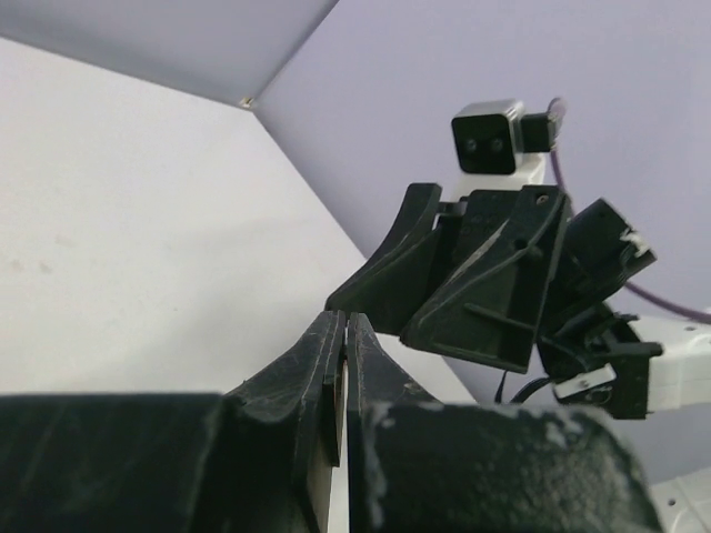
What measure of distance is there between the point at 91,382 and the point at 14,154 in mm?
200

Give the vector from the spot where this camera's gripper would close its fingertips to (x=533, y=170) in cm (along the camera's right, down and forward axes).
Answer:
(11.2, -7.8, 11.9)

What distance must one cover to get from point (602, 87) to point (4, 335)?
70.0cm

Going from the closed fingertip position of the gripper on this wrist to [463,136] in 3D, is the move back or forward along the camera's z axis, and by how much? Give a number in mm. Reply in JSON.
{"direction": "forward", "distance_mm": 131}

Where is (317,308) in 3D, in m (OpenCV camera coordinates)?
(-0.050, 0.044, 0.511)

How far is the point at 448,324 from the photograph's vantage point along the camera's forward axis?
0.625 feet

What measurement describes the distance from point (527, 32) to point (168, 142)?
514 millimetres

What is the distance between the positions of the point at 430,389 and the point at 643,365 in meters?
0.32

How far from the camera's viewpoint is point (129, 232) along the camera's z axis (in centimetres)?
36.9

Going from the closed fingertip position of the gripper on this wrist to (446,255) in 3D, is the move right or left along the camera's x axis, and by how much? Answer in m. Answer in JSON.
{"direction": "right", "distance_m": 0.057}

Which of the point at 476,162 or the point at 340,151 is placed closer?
the point at 476,162

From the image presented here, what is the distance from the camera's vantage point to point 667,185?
0.58 meters

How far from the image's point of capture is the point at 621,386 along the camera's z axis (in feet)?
0.97

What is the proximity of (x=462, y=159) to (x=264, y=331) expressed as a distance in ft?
0.80

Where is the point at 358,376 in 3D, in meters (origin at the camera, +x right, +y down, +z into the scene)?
(0.000, 0.022, 0.089)

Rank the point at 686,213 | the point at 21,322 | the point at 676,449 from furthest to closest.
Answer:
1. the point at 676,449
2. the point at 686,213
3. the point at 21,322

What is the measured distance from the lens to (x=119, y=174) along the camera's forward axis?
0.41m

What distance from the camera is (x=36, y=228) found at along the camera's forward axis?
1.004 ft

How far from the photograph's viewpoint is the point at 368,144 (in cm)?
74.8

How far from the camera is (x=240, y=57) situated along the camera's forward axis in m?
0.70

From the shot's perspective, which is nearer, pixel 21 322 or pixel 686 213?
pixel 21 322

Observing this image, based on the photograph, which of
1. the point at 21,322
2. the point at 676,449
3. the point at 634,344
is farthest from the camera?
the point at 676,449

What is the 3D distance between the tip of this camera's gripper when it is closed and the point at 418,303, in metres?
0.12

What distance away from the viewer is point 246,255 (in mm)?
473

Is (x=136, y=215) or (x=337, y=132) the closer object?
(x=136, y=215)

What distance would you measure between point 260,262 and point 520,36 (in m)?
0.49

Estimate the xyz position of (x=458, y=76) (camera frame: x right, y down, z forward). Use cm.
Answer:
(15.1, -30.1, 66.7)
